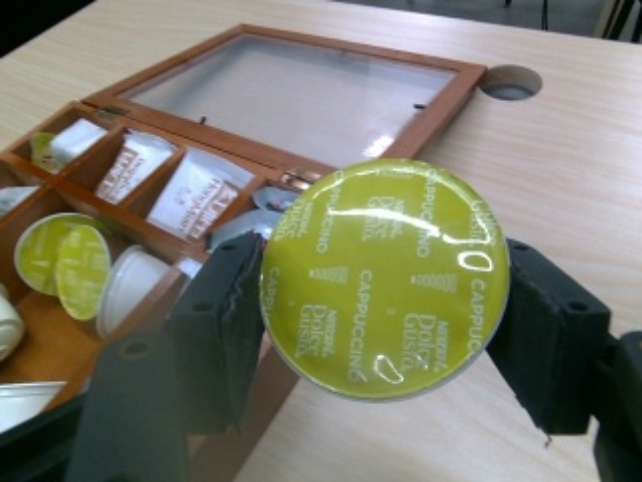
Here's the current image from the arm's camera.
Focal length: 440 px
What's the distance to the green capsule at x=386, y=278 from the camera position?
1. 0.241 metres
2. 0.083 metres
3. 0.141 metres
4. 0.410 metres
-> 2
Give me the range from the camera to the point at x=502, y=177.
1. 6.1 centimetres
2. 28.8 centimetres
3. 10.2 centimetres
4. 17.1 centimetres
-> 2
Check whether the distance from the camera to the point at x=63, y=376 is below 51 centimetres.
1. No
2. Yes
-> 2
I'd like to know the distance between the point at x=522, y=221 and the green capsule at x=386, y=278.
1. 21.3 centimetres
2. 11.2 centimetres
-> 1
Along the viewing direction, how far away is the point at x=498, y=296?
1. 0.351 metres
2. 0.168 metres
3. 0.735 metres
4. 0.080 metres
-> 4
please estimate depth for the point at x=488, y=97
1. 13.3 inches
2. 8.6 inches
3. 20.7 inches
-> 1
